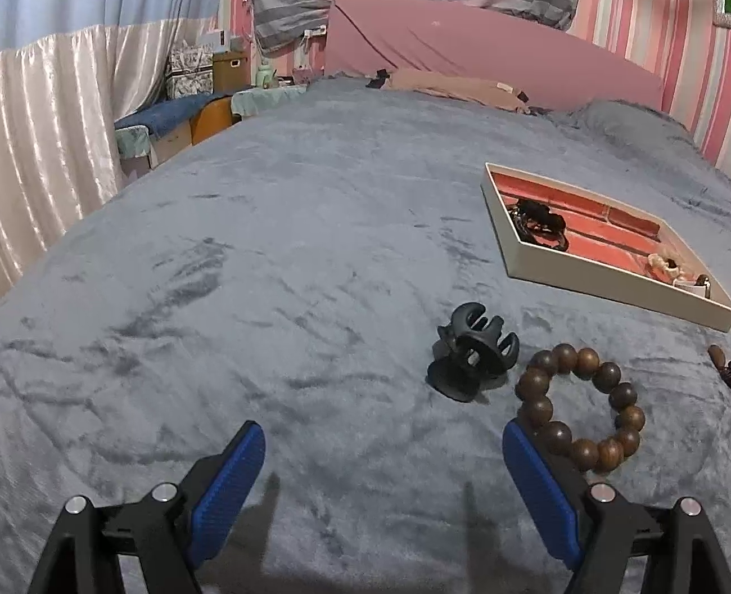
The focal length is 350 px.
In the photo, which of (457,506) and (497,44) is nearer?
(457,506)

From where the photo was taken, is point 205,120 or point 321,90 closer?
point 321,90

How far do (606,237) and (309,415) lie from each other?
1.411 ft

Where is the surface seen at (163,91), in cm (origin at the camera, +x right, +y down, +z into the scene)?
(-113.0, -116.5, 144.3)

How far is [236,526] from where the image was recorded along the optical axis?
12.2 cm

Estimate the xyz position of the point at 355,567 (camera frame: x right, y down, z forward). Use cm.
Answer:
(-0.6, 11.1, 11.2)

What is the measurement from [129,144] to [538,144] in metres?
1.55

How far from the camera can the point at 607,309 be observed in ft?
0.84

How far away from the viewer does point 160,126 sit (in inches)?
47.85

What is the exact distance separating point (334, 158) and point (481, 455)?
17.92 inches

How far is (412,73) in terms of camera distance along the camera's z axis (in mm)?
1482

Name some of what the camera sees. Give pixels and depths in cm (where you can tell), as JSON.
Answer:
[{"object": "open tray", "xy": [611, 288], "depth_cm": 25.8}, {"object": "wooden bead bracelet", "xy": [577, 406]}]

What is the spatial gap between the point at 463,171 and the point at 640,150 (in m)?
1.05

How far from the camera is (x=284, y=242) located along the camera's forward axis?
0.30m

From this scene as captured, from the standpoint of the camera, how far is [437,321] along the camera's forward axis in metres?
0.23

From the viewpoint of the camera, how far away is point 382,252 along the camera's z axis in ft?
0.96

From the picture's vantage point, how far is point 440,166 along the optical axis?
1.644ft

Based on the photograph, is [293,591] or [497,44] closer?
[293,591]
